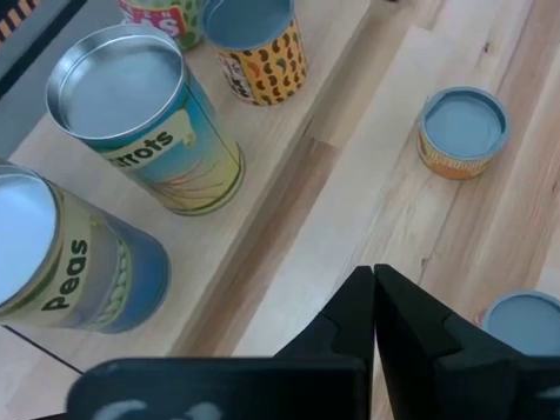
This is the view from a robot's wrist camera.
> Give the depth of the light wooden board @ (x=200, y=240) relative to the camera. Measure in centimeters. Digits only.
25.5
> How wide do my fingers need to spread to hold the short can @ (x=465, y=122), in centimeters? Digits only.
6.3
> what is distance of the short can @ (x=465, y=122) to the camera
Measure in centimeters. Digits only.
29.1
